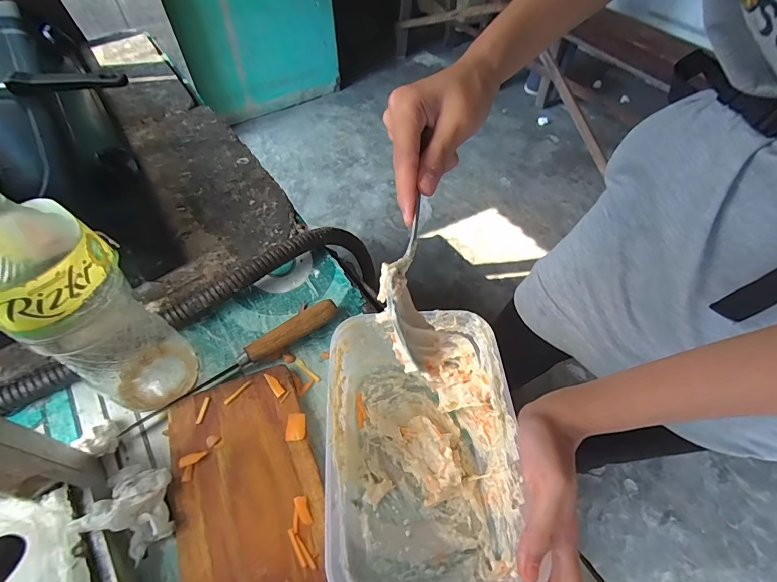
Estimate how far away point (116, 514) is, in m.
0.277
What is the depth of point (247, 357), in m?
0.362
